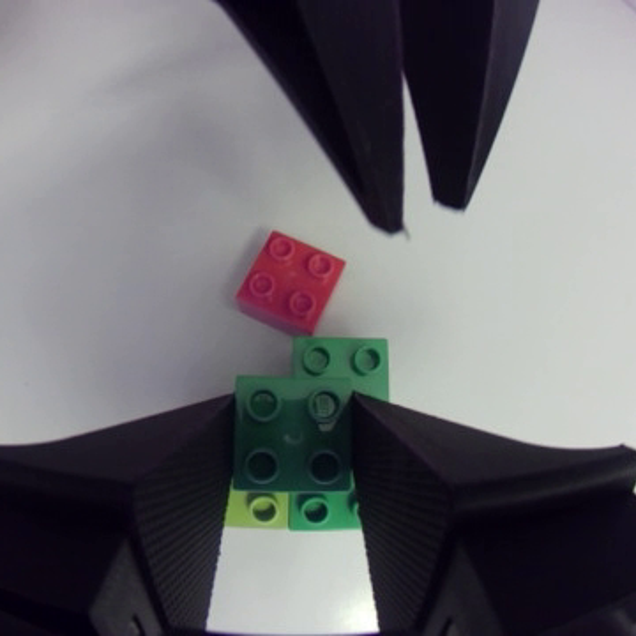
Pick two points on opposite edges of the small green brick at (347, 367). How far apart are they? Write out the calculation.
Real span ≈ 3.2 cm
Edges: (291, 365), (387, 370)
Span in pixels = sqrt((387 - 291)^2 + (370 - 365)^2) = 96 px
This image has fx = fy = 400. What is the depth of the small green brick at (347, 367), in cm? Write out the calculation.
Depth = focal length * real span / span in pixels = 400 * 3.2 / 96 = 13.3 cm
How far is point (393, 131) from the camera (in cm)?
6.9
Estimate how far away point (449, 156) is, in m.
0.088
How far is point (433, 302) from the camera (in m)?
0.166
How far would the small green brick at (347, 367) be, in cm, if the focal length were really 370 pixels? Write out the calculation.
Depth = focal length * real span / span in pixels = 370 * 3.2 / 96 = 12.3 cm
